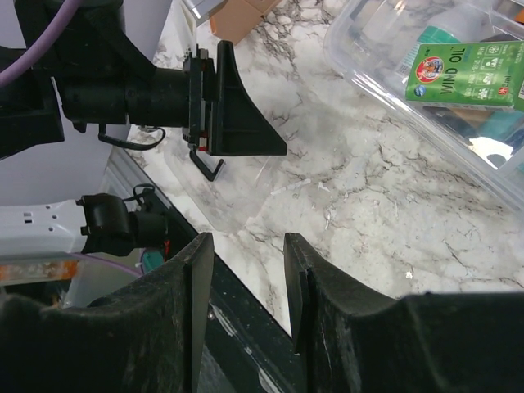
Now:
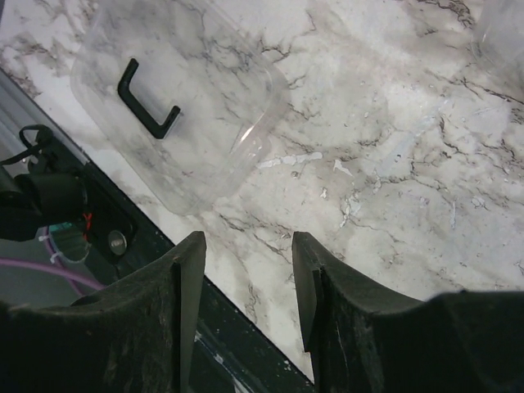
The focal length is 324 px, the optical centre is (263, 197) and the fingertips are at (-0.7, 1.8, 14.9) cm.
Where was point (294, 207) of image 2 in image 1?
[295, 219]
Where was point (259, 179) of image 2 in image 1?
[273, 202]
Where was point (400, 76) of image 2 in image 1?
[352, 122]
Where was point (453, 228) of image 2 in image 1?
[397, 220]
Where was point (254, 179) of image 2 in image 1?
[270, 203]
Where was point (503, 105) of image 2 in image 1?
[414, 131]
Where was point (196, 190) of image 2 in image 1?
[235, 216]
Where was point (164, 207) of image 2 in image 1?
[215, 231]
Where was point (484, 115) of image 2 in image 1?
[404, 139]
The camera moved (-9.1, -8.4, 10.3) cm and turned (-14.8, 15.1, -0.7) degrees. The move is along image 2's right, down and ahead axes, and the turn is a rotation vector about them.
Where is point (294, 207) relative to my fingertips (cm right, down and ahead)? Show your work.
Same point in image 1: (295, 219)
Lens distortion: small
Without the rotation = (295, 219) rotated by (14.8, -15.1, 0.7) degrees = (209, 134)
Parallax in x = 209 - 294 = -85 px
Pixels from centre = 209 - 263 = -54 px
Depth = (focal length · move right - pixels from centre · move ahead) / parallax = (324 · (-9.1) - (-54) · 10.3) / (-85) = (-2948.4 - (-556.2)) / (-85) = -2392.2 / (-85) = 28.1 cm
Right of the camera = (x - centre x) · depth / focal length = (294 - 263) · 28.1 / 324 = 2.7 cm
Down from the camera = (y - centre y) · depth / focal length = (207 - 197) · 28.1 / 324 = 0.9 cm
Offset = (right, down, depth) - fingertips = (2.7, 0.9, 28.1) - (-0.7, 1.8, 14.9) = (3.4, -0.9, 13.2) cm
Is that point where the fingertips would close? no
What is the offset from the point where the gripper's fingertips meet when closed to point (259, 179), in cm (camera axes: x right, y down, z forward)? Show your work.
Same point in image 1: (273, 202)
Lens distortion: small
Without the rotation = (273, 202) rotated by (14.8, -15.1, 0.7) degrees = (185, 115)
Parallax in x = 185 - 259 = -74 px
Pixels from centre = 185 - 263 = -78 px
Depth = (focal length · move right - pixels from centre · move ahead) / parallax = (324 · (-9.1) - (-78) · 10.3) / (-74) = (-2948.4 - (-803.4)) / (-74) = -2145 / (-74) = 29.0 cm
Right of the camera = (x - centre x) · depth / focal length = (259 - 263) · 29.0 / 324 = -0.4 cm
Down from the camera = (y - centre y) · depth / focal length = (179 - 197) · 29.0 / 324 = -1.6 cm
Offset = (right, down, depth) - fingertips = (-0.4, -1.6, 29.0) - (-0.7, 1.8, 14.9) = (0.3, -3.4, 14.1) cm
Is that point where the fingertips would close? no
